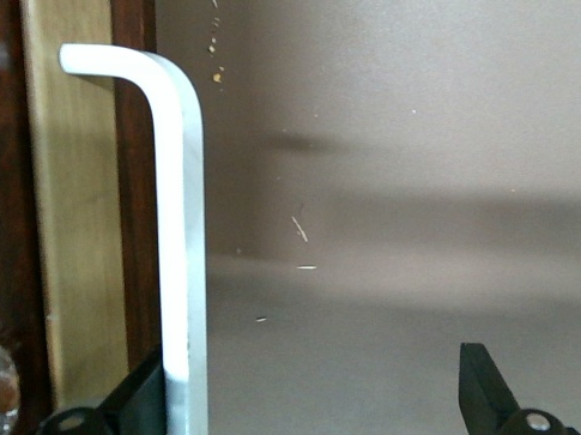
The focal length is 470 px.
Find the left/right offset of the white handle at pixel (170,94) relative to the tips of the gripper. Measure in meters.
Left: 0.037 m
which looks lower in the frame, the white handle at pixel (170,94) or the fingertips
The fingertips
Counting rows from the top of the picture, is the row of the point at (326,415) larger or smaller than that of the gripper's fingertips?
Larger
